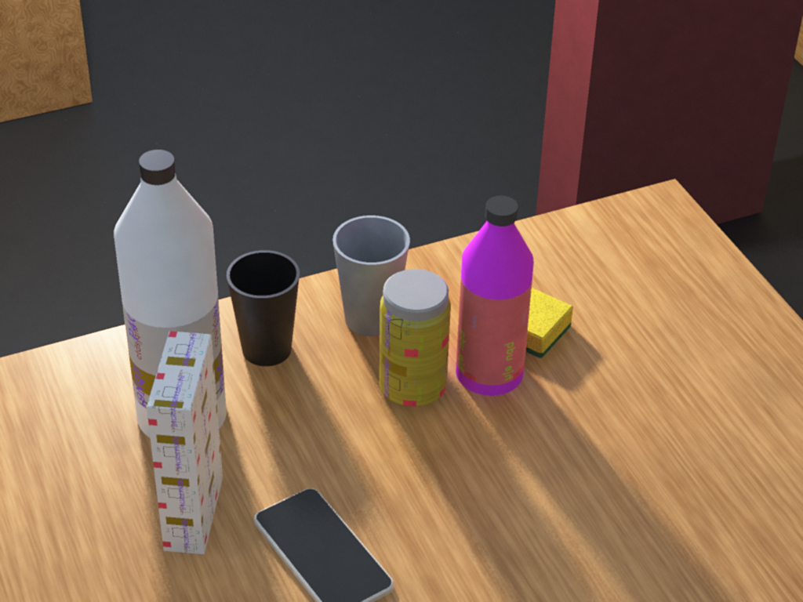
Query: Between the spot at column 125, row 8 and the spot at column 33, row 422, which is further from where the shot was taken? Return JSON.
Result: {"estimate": "spot at column 125, row 8"}
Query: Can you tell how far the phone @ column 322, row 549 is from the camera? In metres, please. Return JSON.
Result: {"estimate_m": 1.50}
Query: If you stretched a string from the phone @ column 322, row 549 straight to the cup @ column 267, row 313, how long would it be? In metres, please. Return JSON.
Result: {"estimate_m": 0.26}
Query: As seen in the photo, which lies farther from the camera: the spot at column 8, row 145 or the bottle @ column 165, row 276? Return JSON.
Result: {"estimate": "spot at column 8, row 145"}
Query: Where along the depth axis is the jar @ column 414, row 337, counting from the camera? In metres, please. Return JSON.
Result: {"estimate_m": 1.58}
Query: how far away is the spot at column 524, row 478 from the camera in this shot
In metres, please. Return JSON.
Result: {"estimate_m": 1.58}
